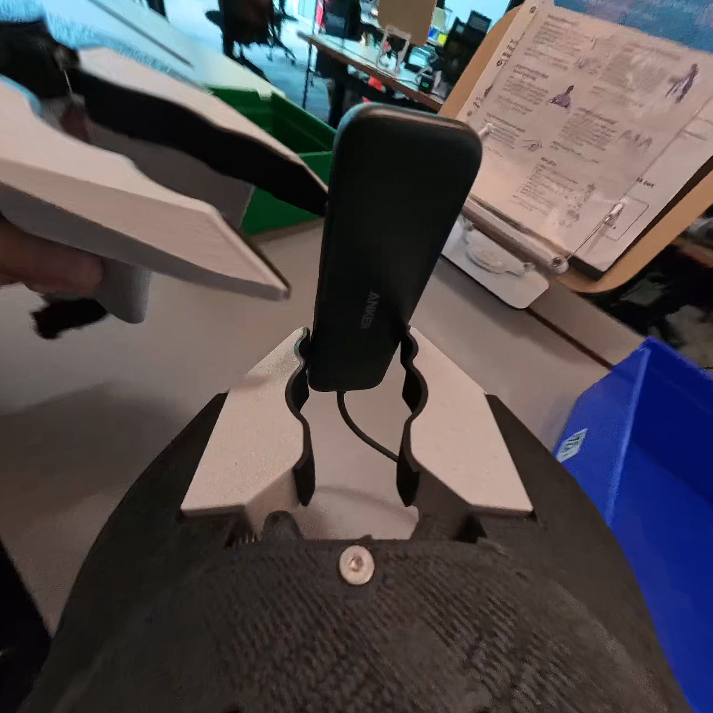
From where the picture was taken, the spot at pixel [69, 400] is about 22.2 cm away.
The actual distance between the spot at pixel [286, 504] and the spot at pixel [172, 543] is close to 2.4 cm.
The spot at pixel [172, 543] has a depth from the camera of 5.6 cm.
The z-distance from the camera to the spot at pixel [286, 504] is 7.2 cm.
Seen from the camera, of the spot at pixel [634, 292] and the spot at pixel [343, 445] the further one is the spot at pixel [634, 292].
